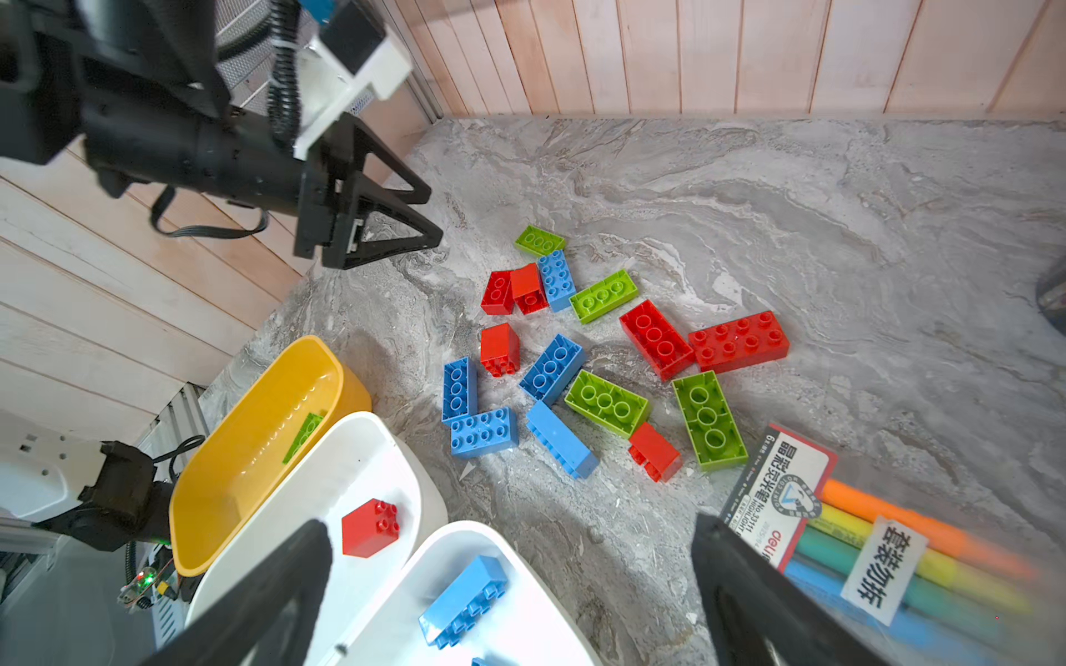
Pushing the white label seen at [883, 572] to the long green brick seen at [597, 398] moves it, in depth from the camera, farther
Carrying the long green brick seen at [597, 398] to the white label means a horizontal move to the right in the frame.
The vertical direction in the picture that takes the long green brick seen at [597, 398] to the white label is down.
